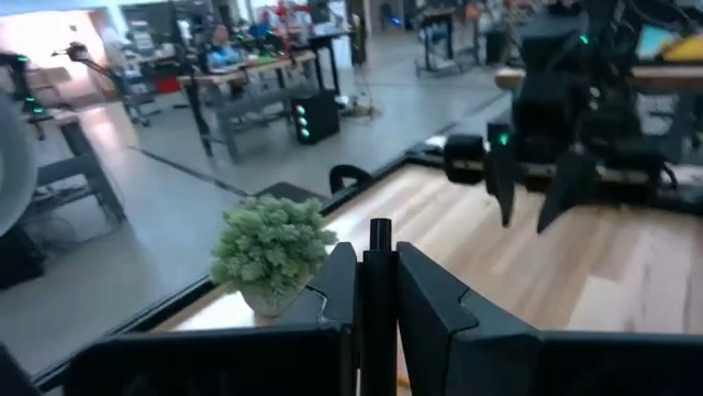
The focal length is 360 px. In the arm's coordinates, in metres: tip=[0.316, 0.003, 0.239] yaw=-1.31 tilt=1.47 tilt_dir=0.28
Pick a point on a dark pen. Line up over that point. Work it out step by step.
Dark pen: pixel (378, 297)
Going straight down, the gripper lands at: (386, 263)
Offset right in the image ≈ -0.004 m
Offset up in the image ≈ -0.015 m
Image right, in the arm's axes = (cos(yaw), sin(yaw)) = (cos(-1.31), sin(-1.31)) = (0.258, -0.966)
Image up, in the arm's axes = (-sin(yaw), cos(yaw)) = (0.966, 0.258)
Move = offset right · image right + offset up · image up = -0.004 · (0.258, -0.966) + (-0.015) · (0.966, 0.258) = (-0.016, 0.000) m
Target = tip + move = (0.316, 0.003) + (-0.016, 0.000) = (0.300, 0.003) m
Distance to move = √((-0.016)² + 0.000²) = 0.016 m
Lined up to begin with (within 0.02 m)? 0.016 < 0.02, so yes
